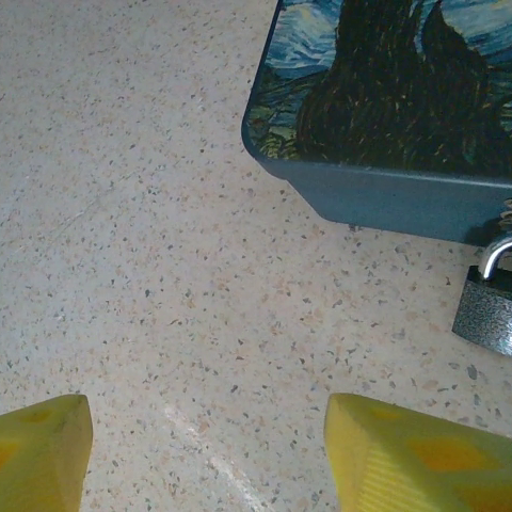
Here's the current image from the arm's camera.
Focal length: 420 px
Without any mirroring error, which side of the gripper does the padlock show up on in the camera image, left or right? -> right
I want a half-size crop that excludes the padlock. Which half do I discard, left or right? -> right
